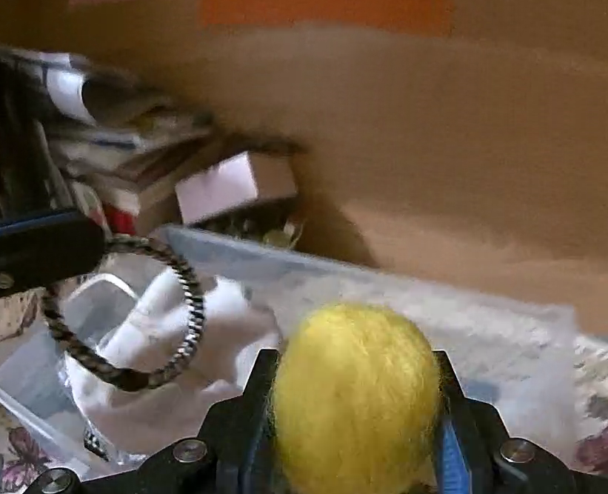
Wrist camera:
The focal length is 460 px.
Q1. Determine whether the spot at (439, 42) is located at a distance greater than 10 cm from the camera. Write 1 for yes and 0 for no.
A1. 1

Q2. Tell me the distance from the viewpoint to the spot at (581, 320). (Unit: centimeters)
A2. ~32.9 cm

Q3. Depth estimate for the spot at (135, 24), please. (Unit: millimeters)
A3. ~379 mm

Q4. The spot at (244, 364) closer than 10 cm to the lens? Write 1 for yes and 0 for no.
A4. 0

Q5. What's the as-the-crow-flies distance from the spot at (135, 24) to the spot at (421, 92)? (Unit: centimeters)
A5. ~27.6 cm

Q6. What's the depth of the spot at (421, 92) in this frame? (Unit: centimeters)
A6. ~30.8 cm

